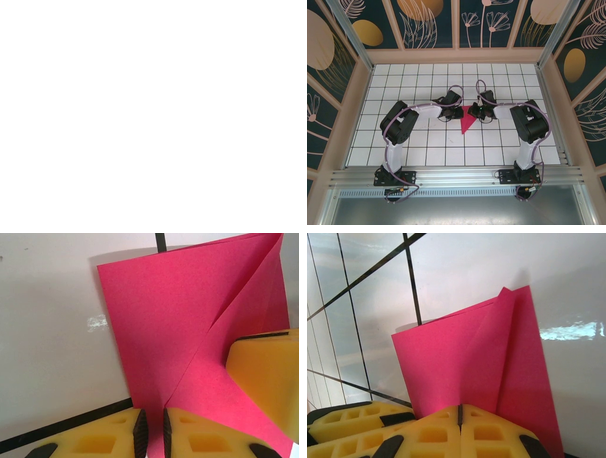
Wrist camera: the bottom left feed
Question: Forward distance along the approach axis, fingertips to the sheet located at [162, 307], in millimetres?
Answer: 17

